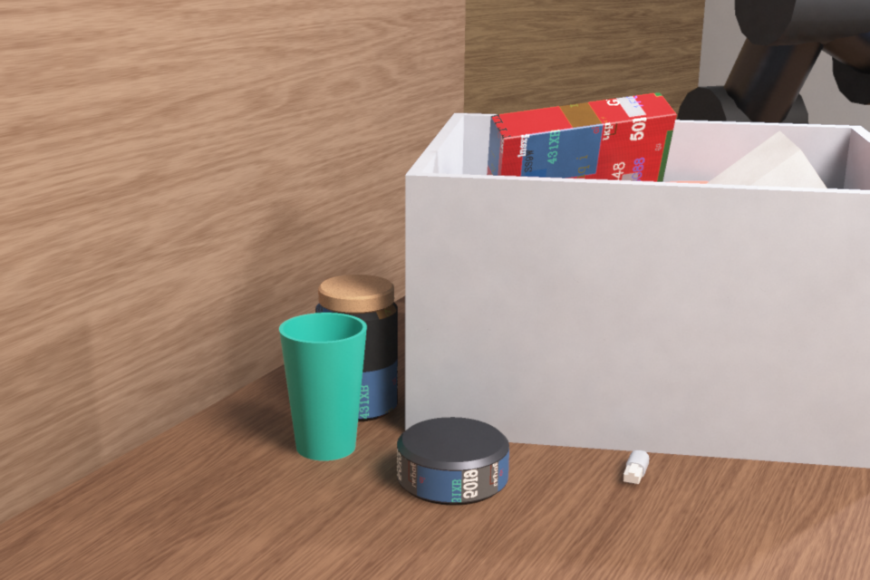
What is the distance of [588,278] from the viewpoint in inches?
33.38

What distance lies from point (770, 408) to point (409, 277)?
11.88 inches

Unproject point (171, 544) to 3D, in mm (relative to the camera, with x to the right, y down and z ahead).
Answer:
(-180, 174, 748)

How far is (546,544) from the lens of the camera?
75.3cm

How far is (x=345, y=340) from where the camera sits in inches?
32.69

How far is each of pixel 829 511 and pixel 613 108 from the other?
0.374 m

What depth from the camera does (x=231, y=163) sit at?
4.710 feet

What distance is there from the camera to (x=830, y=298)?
0.826 meters

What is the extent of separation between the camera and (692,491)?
0.825 m

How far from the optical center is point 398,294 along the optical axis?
1.900 meters

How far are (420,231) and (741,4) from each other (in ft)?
1.830

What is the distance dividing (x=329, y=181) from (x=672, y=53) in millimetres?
3563

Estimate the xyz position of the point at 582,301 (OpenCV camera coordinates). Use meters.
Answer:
(0.115, 0.009, 0.854)

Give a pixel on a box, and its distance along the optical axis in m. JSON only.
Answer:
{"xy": [585, 140], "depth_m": 0.932}

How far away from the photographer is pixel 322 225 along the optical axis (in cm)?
165.1

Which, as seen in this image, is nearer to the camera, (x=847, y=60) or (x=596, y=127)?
(x=596, y=127)

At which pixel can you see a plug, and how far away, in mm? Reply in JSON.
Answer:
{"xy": [636, 467], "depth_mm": 834}

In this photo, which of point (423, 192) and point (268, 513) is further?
point (423, 192)

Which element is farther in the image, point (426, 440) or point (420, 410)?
point (420, 410)
